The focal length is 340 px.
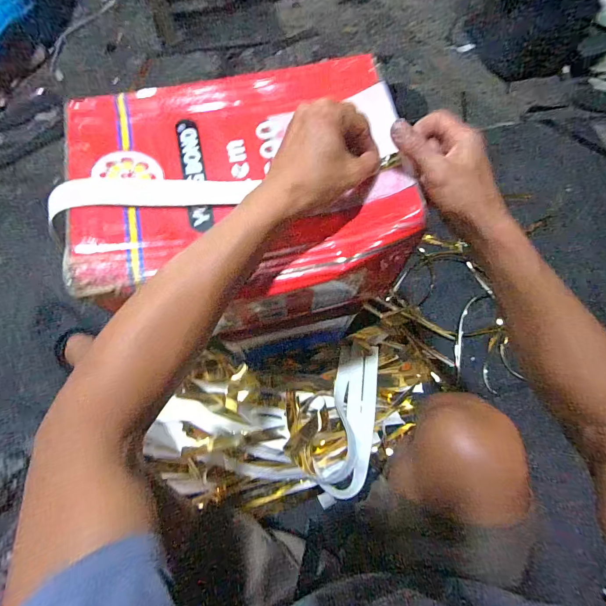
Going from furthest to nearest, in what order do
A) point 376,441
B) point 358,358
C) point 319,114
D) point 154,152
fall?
1. point 358,358
2. point 376,441
3. point 154,152
4. point 319,114

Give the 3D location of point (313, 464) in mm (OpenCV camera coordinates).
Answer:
(20, 298, 628)

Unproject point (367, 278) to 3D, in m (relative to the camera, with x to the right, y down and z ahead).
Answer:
(0.146, -0.055, 0.777)

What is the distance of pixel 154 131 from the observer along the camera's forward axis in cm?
38.4

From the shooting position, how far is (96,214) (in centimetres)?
33.4

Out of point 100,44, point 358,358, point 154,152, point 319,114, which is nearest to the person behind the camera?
point 319,114

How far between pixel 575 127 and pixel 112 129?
3.769 ft

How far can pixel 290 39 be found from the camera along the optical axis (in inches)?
43.08

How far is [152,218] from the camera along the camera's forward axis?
0.35 m

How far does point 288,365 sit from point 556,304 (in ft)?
1.64

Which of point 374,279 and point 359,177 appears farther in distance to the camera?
point 374,279

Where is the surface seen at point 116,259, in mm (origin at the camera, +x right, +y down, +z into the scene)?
(-177, -41, 326)

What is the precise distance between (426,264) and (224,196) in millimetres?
556

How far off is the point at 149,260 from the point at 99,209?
73 mm

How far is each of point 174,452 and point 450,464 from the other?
51.4 cm

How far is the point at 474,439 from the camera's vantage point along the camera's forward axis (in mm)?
317

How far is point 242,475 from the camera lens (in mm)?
633

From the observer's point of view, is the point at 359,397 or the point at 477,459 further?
the point at 359,397

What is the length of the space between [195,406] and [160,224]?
43.8 cm

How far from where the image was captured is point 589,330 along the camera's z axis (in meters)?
0.31

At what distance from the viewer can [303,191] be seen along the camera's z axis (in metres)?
0.29

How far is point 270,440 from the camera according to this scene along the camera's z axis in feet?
2.12

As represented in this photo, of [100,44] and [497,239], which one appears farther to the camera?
[100,44]
